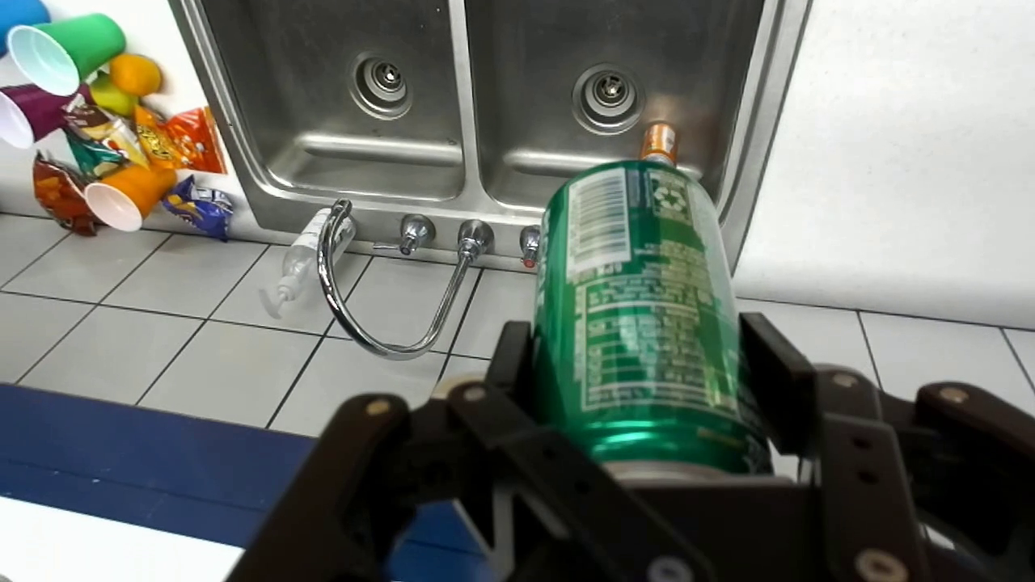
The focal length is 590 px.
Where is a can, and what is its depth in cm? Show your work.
Location: (639, 316)
Edge pixels: (534, 339), (735, 309)
Apparent span = √((735 - 534)² + (339 - 309)²) = 203 px
Physical span ≈ 5.0 cm
Depth = focal length · physical span / apparent span = 590 · 5.0 / 203 = 14.5 cm
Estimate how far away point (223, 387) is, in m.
0.830
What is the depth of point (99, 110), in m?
0.918
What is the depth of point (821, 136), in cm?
75.0
